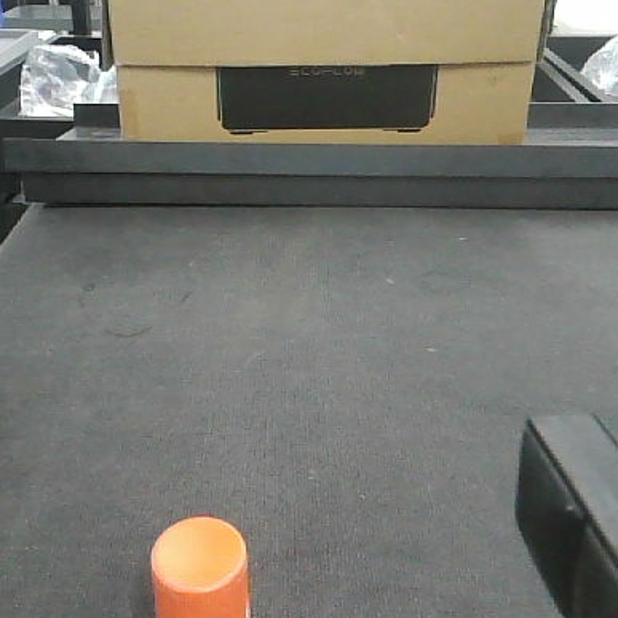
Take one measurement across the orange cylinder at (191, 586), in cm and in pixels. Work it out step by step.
Real span ≈ 4.2 cm
Opposite edges: (154, 586), (248, 586)
Span in the image = 248 - 154 = 94 px
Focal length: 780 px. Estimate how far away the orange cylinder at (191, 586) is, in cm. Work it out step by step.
Depth = focal length · real span / span in the image = 780 · 4.2 / 94 = 34.9 cm
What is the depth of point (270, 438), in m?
0.560
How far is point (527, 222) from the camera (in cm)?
86.8
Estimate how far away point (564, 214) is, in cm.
88.4
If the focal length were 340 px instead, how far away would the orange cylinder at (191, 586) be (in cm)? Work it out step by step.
Depth = focal length · real span / span in the image = 340 · 4.2 / 94 = 15.2 cm
